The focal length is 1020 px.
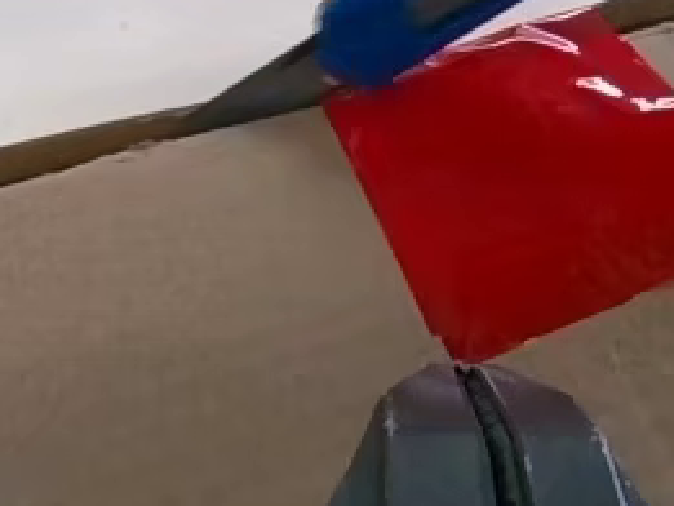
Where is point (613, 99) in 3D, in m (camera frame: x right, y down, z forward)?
(0.038, -0.021, 0.139)

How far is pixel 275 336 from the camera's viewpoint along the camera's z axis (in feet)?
0.37

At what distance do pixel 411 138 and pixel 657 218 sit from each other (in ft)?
0.11

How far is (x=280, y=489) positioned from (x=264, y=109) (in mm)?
58

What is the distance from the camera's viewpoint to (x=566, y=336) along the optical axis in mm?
116

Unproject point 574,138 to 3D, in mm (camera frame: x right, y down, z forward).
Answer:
(31, -15, 134)

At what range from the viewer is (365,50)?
0.453 ft

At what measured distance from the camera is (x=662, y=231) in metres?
0.12

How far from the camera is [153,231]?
0.12 m

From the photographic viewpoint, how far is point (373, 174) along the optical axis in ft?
0.43

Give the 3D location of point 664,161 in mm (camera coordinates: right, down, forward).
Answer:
(43, -12, 131)

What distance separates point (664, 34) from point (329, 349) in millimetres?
74

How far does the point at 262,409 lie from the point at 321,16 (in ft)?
0.18

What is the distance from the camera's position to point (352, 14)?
136 mm

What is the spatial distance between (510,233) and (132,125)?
53mm

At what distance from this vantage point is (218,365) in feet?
0.36

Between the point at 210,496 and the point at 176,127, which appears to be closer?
the point at 210,496

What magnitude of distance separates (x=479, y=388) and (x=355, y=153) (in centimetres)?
5.6

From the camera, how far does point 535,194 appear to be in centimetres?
12.8
